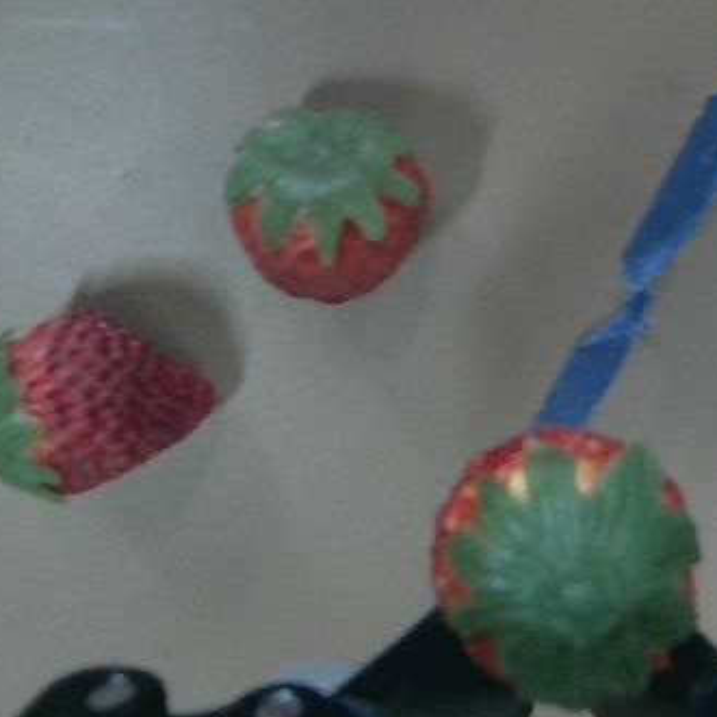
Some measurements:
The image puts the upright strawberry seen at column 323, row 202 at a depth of 14.9 cm.
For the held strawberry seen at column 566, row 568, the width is 3.2 cm.
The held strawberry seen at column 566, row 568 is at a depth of 11.4 cm.
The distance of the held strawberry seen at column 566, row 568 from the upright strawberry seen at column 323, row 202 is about 6.4 cm.
